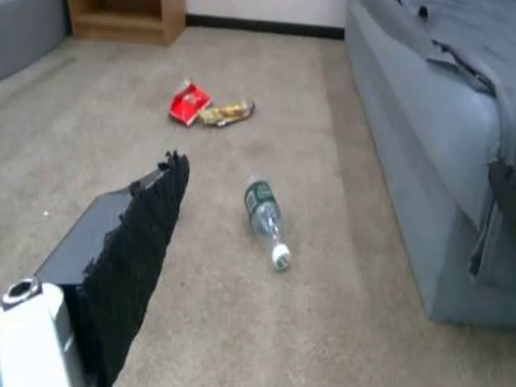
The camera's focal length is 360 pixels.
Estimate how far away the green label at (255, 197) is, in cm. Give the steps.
Physical span ≈ 5.4 cm
Opposite edges: (245, 203), (270, 189)
Span in the image = sqrt((270 - 245)^2 + (203 - 189)^2) = 29 px
Distance = focal length * physical span / span in the image = 360 * 5.4 / 29 = 67.0 cm
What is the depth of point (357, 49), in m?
1.31
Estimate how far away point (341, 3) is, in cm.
183.2
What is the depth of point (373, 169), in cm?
94.4
